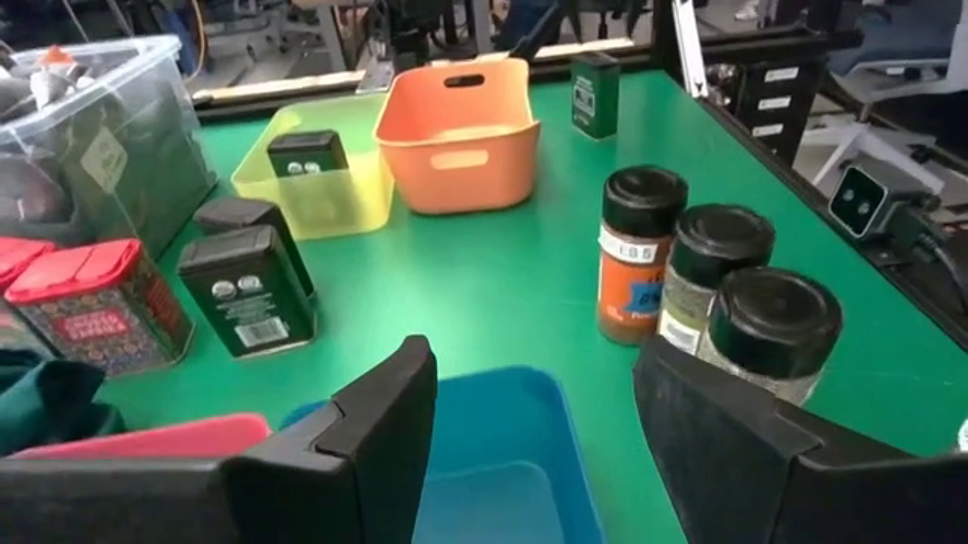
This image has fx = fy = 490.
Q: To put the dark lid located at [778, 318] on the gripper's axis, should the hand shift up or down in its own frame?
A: Down
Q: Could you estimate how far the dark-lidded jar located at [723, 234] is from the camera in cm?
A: ~22.3 cm
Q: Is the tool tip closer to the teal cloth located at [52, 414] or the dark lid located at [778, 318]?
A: The dark lid
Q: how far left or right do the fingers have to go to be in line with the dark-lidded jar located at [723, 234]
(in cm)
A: Right by 9.7 cm
